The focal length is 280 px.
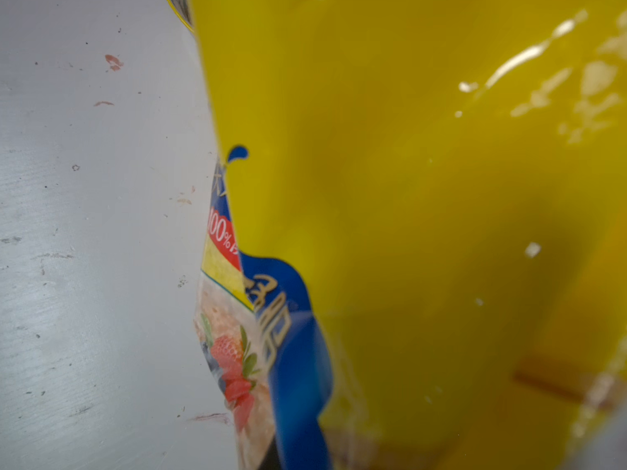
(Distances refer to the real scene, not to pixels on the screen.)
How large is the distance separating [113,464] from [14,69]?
26.6 cm

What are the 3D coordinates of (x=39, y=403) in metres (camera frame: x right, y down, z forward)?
(-0.173, 0.100, 0.193)

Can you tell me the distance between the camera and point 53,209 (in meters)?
0.210

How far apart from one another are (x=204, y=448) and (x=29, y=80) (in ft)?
0.921

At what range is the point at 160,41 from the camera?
25.1cm

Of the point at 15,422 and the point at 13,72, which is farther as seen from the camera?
the point at 13,72

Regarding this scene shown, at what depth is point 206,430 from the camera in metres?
0.219

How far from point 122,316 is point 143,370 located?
0.039 meters

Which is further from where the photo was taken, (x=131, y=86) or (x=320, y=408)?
(x=131, y=86)

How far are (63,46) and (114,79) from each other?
0.121ft

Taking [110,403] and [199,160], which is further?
[199,160]

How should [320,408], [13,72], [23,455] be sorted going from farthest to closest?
[13,72] → [23,455] → [320,408]

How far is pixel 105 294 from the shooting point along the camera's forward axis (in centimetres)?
21.2

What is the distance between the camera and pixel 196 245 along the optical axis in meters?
0.236

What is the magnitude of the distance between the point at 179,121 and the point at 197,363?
18.5 centimetres

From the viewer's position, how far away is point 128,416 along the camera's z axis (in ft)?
0.675

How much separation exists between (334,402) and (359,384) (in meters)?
0.036

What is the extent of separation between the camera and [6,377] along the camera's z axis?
19.1cm

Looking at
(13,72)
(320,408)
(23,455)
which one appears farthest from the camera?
(13,72)

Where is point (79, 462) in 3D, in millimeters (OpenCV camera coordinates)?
(-150, 137, 195)

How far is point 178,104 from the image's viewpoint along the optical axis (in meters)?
0.248

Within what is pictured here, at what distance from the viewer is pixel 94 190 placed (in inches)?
8.64

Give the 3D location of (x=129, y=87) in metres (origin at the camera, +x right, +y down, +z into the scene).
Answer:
(-0.148, -0.111, 0.237)
